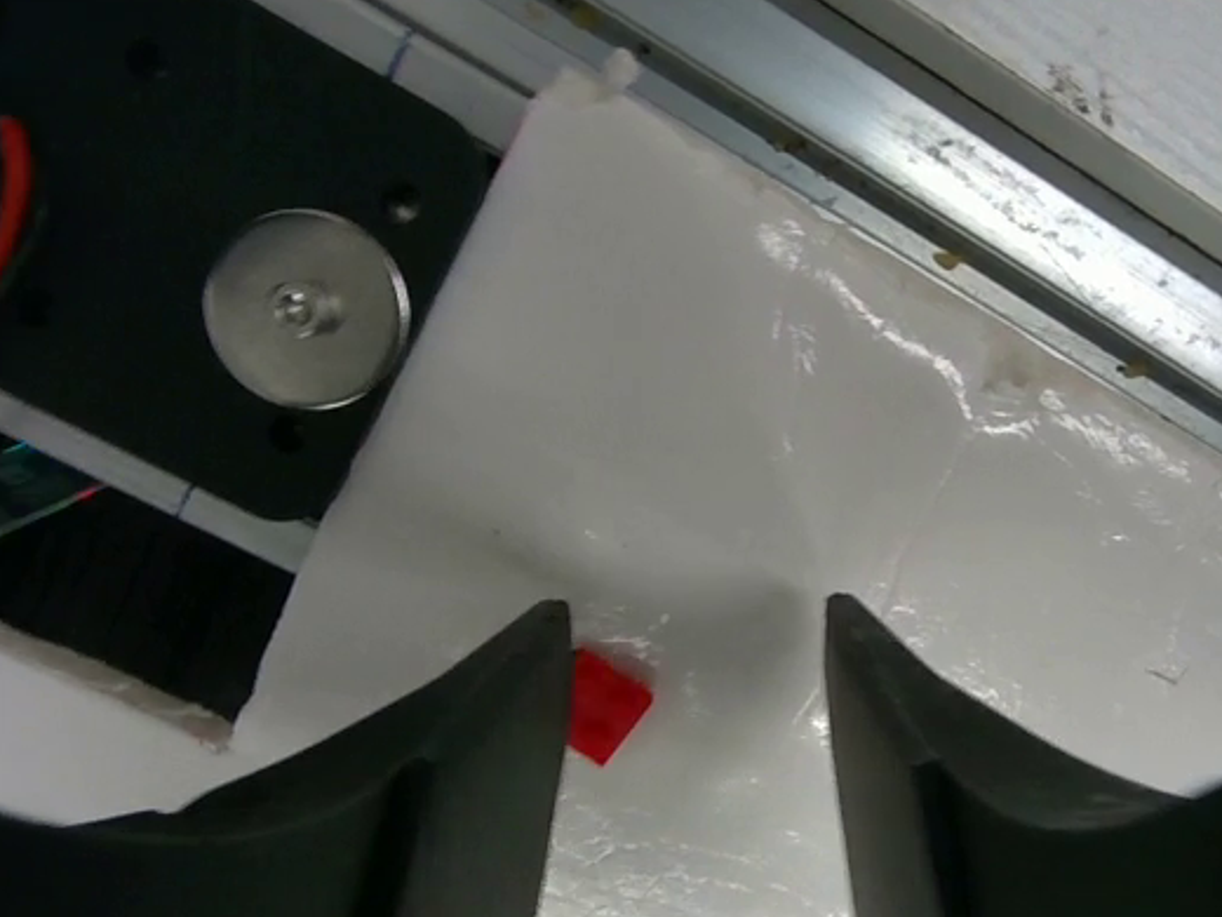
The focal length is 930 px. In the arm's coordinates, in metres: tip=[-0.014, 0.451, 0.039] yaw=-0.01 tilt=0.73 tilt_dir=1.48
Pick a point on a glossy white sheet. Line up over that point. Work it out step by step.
Glossy white sheet: pixel (1035, 631)
Where the gripper would land: (696, 596)
Gap right in the picture: about 0.061 m
Gap up in the picture: about -0.008 m
Picture right, in the arm's axes = (cos(yaw), sin(yaw)) = (cos(-0.01), sin(-0.01)) = (1.000, -0.010)
Picture up, in the arm's axes = (-sin(yaw), cos(yaw)) = (0.010, 1.000)
Move = gap right * picture right + gap up * picture up = 0.061 * (1.000, -0.010) + (-0.008) * (0.010, 1.000) = (0.061, -0.009) m
Target = tip + move = (-0.014, 0.451) + (0.061, -0.009) = (0.047, 0.442) m
Distance to move = sqrt(0.061^2 + (-0.009)^2) = 0.062 m
Already lined up (within 0.02 m)? 0.062 >= 0.02, so no
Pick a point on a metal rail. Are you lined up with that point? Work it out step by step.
Metal rail: pixel (1035, 198)
Where the gripper would land: (696, 596)
Gap right in the picture: about 0.065 m
Gap up in the picture: about 0.070 m
Picture right, in the arm's axes = (cos(yaw), sin(yaw)) = (cos(-0.01), sin(-0.01)) = (1.000, -0.010)
Picture up, in the arm's axes = (-sin(yaw), cos(yaw)) = (0.010, 1.000)
Move = gap right * picture right + gap up * picture up = 0.065 * (1.000, -0.010) + 0.070 * (0.010, 1.000) = (0.066, 0.069) m
Target = tip + move = (-0.014, 0.451) + (0.066, 0.069) = (0.052, 0.520) m
Distance to move = sqrt(0.066^2 + 0.069^2) = 0.095 m
Lined up (within 0.02 m)? 0.095 >= 0.02, so no
